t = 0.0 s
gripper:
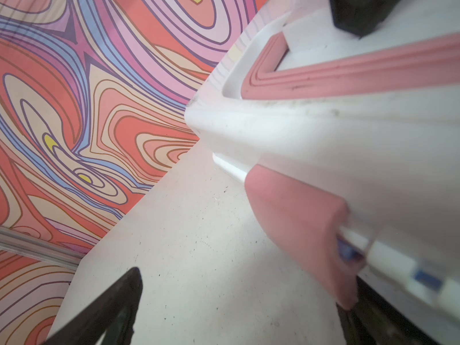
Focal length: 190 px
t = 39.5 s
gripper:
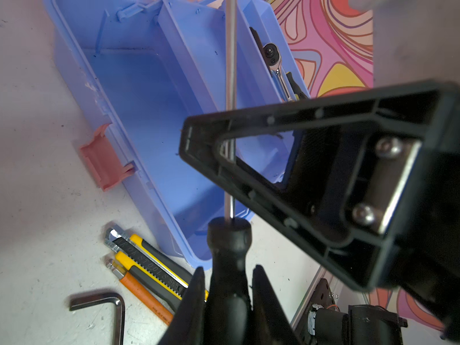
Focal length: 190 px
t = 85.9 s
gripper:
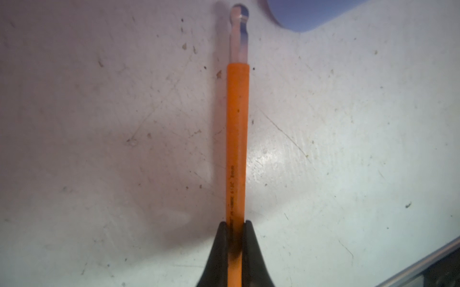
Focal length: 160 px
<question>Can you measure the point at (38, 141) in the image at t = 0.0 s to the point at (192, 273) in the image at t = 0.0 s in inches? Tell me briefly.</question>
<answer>About 19.2 inches, straight-line.</answer>
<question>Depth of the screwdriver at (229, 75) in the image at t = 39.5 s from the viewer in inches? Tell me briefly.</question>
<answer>Estimated at 3.2 inches.</answer>
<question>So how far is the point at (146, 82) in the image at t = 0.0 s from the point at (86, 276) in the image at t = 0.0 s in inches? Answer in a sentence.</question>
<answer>The distance is about 18.3 inches.</answer>
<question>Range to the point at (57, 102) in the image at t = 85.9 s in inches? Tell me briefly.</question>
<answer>2.8 inches.</answer>
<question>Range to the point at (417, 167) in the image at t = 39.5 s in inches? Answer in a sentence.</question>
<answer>It's about 2.3 inches away.</answer>
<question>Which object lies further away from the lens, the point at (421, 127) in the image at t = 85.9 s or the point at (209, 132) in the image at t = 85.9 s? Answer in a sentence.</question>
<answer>The point at (421, 127) in the image at t = 85.9 s is the farther one.</answer>
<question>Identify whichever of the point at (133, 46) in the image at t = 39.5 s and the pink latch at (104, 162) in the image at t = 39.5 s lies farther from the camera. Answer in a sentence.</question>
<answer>I'd go with the point at (133, 46) in the image at t = 39.5 s.</answer>
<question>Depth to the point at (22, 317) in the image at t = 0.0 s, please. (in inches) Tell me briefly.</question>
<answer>Maybe 19.6 inches.</answer>
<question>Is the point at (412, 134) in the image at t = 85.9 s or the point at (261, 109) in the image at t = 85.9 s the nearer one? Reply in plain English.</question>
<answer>The point at (261, 109) in the image at t = 85.9 s, by the look of it.</answer>
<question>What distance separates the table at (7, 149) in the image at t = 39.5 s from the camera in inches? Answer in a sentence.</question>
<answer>The camera is 6.4 inches from the table at (7, 149) in the image at t = 39.5 s.</answer>
